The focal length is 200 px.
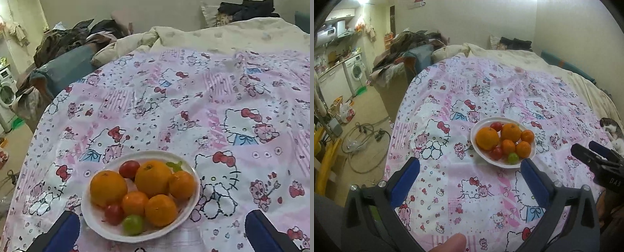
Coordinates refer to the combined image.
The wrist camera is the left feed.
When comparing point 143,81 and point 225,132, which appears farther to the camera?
point 143,81

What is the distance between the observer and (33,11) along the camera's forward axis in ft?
8.804

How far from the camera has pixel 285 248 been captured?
0.060 m

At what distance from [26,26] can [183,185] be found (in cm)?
355.8

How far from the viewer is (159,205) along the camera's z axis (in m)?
0.258

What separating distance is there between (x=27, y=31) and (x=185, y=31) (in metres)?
2.638

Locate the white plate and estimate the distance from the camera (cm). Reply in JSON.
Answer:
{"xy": [92, 216], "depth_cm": 28.6}

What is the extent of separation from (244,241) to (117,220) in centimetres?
18.6

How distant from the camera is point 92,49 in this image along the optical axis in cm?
92.6

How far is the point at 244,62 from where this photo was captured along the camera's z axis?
577mm

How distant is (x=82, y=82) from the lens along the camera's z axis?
64.2cm

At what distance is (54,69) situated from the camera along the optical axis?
594 mm

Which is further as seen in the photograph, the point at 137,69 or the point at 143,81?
the point at 137,69

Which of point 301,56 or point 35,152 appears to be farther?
point 301,56

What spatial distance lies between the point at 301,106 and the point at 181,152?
314 mm

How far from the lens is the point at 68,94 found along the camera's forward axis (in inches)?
23.69

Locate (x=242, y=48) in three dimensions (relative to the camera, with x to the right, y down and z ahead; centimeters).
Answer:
(42.8, -40.5, 90.0)

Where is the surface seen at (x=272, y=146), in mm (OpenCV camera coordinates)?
(214, 32, 323)
